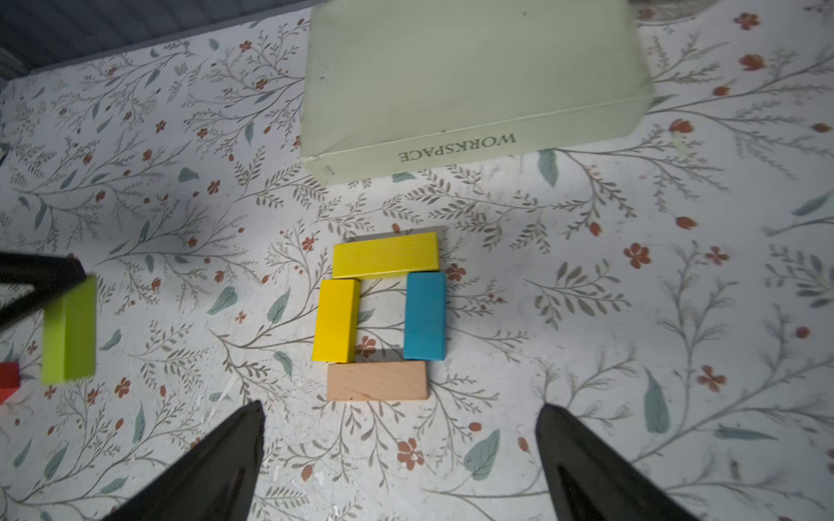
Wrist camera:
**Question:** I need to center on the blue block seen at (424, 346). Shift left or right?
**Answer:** right

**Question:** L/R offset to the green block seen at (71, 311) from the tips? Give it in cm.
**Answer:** 19.1 centimeters left

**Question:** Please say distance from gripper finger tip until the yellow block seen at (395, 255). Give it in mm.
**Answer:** ~151 millimeters

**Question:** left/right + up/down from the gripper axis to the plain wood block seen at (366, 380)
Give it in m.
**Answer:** 0.029 meters left and 0.084 meters down

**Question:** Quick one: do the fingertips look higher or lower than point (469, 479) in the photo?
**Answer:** higher

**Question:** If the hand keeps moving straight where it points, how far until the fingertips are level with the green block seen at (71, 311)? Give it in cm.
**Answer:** ~7.1 centimeters

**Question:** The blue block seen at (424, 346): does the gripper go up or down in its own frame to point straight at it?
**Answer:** down

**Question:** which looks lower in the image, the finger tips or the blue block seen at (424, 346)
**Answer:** the finger tips

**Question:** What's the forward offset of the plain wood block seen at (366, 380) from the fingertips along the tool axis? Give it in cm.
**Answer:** ~9.1 centimeters

